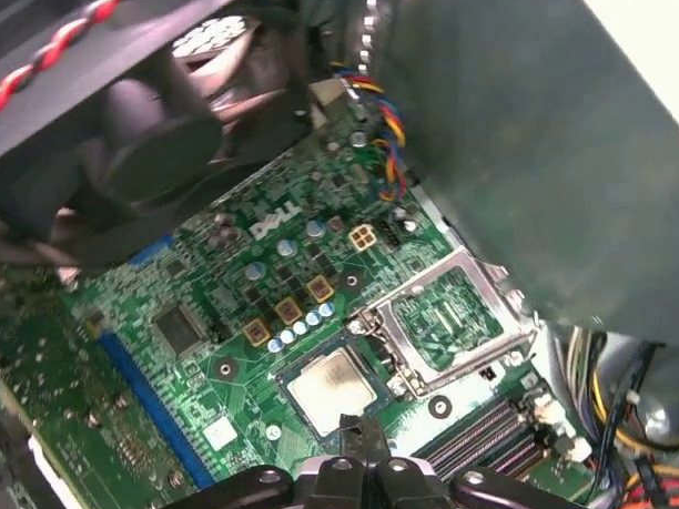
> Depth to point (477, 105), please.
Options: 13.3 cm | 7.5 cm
13.3 cm
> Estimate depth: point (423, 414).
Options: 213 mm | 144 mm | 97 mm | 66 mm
213 mm
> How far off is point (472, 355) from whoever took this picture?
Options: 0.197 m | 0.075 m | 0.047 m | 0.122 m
0.197 m
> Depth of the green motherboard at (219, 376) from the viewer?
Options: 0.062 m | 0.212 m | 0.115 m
0.212 m
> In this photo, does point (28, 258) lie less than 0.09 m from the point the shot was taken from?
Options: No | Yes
No
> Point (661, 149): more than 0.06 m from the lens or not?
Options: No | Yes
Yes
